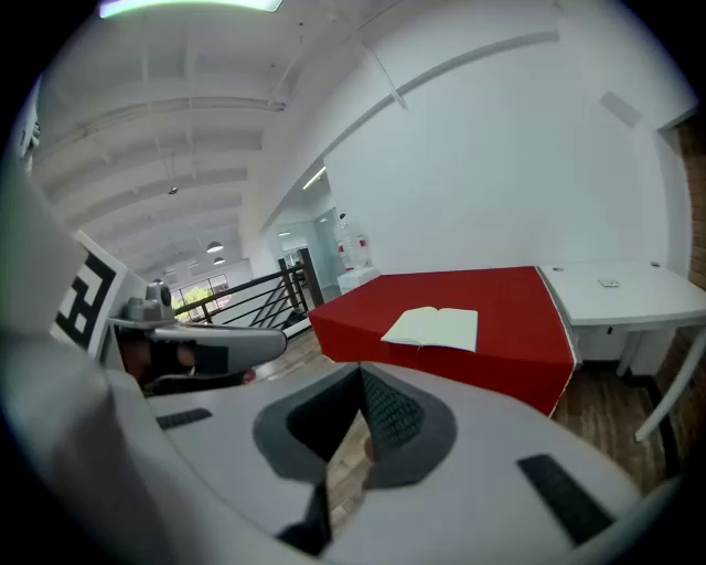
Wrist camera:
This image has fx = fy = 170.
What is the depth value of the spot at pixel 408,237? No need to be exact. Answer in a sentence. Answer: That's 127 cm.
distance the spot at pixel 505,334 and the spot at pixel 377,296
No need to be exact. Tell me briefly. Answer: ~73 cm
How far back from the lens is the spot at pixel 505,334? No need to be exact. Answer in a sentence. Answer: I'd estimate 36 cm.
What's the spatial distance between the spot at pixel 408,237 and the spot at pixel 297,362? No need to be exact. Answer in a sentence. Answer: It comes to 190 cm.
Of the two, the spot at pixel 458,366 and the spot at pixel 297,362, which is closest to the camera? Tell me briefly. Answer: The spot at pixel 458,366, by the look of it.
